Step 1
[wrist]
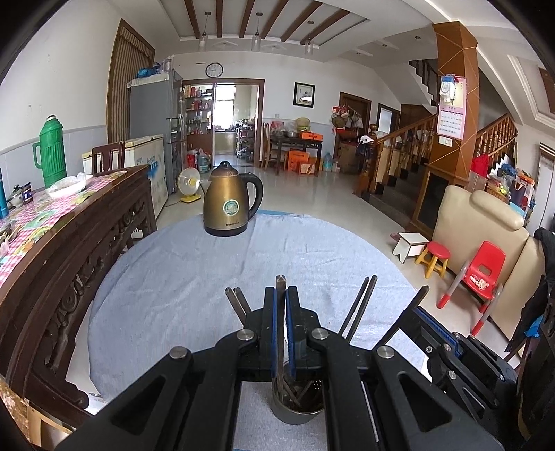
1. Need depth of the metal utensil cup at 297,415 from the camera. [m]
0.19
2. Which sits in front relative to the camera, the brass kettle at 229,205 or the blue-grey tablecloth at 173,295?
blue-grey tablecloth
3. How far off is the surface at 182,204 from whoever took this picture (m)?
2.45
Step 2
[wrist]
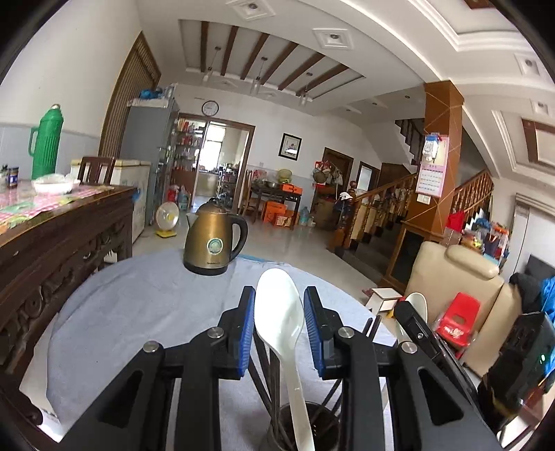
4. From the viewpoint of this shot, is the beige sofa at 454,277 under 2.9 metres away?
Yep.
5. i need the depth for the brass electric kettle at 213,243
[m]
0.63
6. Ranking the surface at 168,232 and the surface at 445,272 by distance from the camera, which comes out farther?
surface at 168,232
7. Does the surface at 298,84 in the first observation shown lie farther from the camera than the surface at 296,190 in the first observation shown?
Yep.
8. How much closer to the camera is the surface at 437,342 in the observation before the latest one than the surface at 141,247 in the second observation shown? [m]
1.86
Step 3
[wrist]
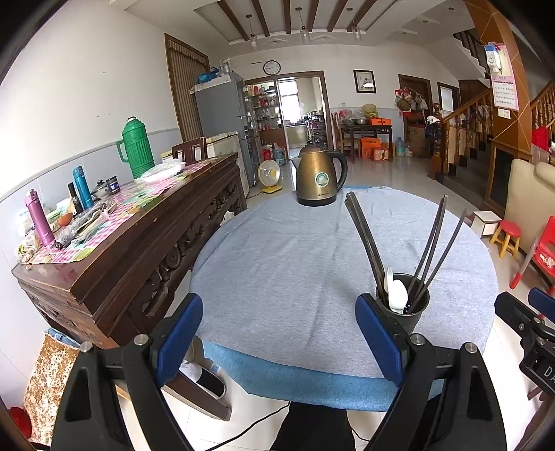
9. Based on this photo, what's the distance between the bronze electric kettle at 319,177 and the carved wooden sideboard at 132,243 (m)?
0.61
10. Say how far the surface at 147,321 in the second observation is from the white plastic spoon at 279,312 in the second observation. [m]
0.40
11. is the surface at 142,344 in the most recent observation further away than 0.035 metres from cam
Yep.
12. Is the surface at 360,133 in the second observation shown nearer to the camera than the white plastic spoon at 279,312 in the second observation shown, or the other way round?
white plastic spoon at 279,312 in the second observation shown
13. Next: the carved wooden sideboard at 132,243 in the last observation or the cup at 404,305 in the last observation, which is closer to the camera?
cup
